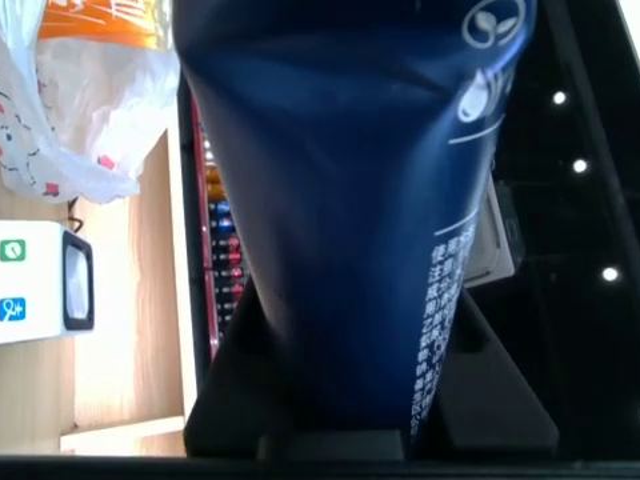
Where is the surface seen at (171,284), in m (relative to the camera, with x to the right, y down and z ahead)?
(-0.261, 0.078, 0.761)

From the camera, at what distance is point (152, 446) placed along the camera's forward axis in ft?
2.143

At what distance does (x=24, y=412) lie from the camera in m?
0.428

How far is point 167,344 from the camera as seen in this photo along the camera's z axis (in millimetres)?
729

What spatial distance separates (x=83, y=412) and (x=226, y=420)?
2.391 ft

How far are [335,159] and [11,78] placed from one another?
1.229 ft

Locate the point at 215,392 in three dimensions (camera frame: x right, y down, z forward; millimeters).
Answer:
(-18, 26, 75)

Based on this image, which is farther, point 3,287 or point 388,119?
point 3,287

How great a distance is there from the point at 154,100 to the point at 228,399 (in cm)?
59.3

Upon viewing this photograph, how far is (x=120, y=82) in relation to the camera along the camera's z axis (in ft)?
1.852

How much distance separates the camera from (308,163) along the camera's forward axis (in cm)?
4.7

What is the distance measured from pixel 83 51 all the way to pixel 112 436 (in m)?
0.524

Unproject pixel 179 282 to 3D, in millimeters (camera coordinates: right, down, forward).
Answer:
(-218, 65, 674)

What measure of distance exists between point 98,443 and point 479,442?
0.679 meters

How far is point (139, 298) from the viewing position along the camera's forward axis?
742mm

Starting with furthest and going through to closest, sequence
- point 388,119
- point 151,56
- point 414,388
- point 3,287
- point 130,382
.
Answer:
point 130,382 > point 151,56 > point 3,287 > point 414,388 > point 388,119

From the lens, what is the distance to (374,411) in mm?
68

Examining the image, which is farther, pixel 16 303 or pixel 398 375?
pixel 16 303

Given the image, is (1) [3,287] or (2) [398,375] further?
(1) [3,287]

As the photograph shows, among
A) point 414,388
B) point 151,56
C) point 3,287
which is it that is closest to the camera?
point 414,388

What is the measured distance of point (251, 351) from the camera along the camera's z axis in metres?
0.082

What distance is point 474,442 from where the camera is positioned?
0.067 m

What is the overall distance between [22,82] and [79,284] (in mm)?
181
